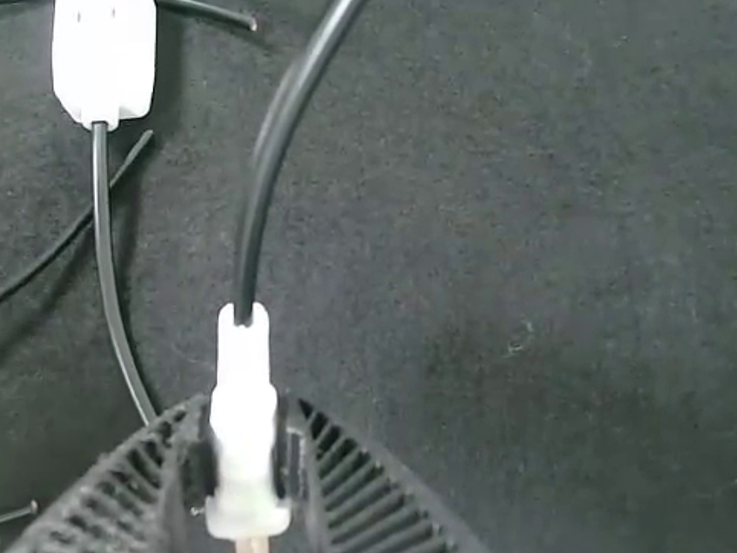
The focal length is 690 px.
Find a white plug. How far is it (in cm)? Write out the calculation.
Pixel: (104, 37)
Opposite edges: (52, 49), (155, 49)
Apparent size = 155 - 52 = 103 px
Physical size ≈ 3.3 cm
Depth = focal length * physical size / apparent size = 690 * 3.3 / 103 = 22.1 cm
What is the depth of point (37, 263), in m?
0.22
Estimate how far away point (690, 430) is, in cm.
17.9
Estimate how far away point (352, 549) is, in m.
0.09
